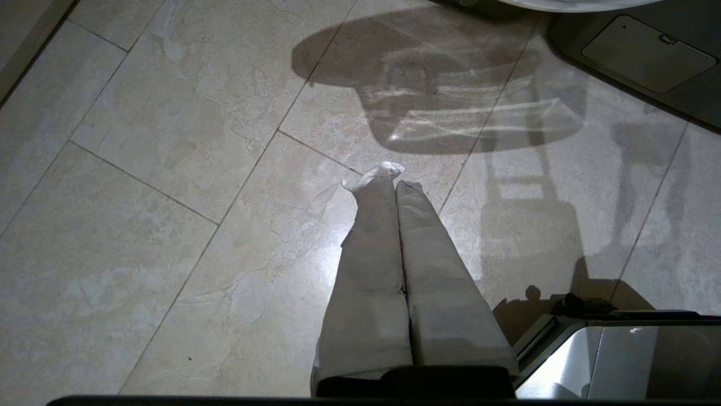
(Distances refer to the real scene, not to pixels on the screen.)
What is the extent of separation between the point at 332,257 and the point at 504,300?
0.312 m

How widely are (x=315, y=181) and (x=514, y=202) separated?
36.7cm

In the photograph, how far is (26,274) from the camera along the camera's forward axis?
0.646m

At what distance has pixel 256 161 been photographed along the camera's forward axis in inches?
26.52

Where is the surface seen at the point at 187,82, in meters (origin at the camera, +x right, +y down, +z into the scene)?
(-0.329, -0.230, 0.694)

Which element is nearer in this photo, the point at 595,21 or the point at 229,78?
the point at 595,21

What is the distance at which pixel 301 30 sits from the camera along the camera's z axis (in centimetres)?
71.5

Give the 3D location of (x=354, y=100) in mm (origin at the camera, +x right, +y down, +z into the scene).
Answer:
(-11, -195, 696)

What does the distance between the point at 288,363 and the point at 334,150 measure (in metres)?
0.384

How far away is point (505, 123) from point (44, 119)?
87.0cm

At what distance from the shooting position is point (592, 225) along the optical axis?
2.167ft

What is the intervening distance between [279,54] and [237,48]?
8.3 centimetres

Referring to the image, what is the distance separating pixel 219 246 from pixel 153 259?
120 millimetres

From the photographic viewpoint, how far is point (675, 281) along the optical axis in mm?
642

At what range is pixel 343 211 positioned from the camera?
66.3 cm

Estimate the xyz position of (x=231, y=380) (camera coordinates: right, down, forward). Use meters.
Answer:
(-0.220, 0.303, 0.614)

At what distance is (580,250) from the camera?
0.653 metres

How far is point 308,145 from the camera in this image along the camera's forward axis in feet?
2.232

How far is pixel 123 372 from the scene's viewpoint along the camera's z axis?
0.618 meters
